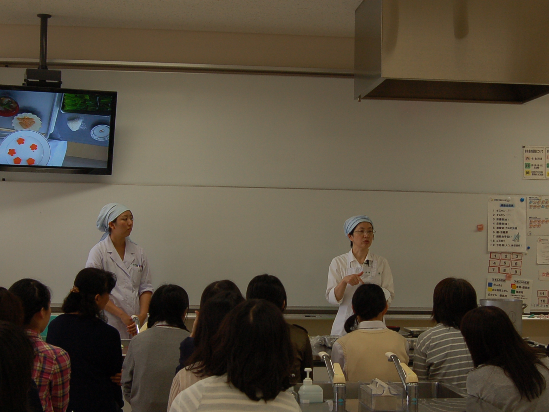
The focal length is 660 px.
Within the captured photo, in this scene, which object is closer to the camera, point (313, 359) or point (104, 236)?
point (313, 359)

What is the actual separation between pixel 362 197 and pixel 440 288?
1.92 meters

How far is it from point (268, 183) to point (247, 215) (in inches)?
10.9

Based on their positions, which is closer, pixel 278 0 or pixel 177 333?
pixel 177 333

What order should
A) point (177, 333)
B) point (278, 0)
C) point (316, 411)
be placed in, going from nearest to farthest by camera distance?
point (316, 411) → point (177, 333) → point (278, 0)

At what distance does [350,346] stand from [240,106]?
2.49 meters

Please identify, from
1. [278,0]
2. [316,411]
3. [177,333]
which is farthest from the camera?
[278,0]

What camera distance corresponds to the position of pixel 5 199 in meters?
4.69

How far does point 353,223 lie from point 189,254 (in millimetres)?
1222

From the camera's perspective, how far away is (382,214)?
4.83 m

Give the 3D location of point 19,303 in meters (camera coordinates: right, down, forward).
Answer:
(-0.83, 0.32, 2.19)

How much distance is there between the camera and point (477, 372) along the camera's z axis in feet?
7.59

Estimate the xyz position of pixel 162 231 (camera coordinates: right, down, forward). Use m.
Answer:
(-0.79, 0.18, 4.74)

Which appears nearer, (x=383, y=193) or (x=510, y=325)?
(x=510, y=325)

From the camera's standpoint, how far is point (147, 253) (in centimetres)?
474

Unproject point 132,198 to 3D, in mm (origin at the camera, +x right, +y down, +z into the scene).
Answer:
(-999, -53, 4736)

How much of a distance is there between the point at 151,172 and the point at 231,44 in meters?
1.09

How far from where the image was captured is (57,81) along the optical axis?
4.54 m

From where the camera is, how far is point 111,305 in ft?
13.6

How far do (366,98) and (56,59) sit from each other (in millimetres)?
2234

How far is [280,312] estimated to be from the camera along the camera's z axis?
1854 mm

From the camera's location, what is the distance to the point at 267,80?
4838mm

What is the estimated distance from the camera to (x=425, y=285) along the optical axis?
15.8 ft
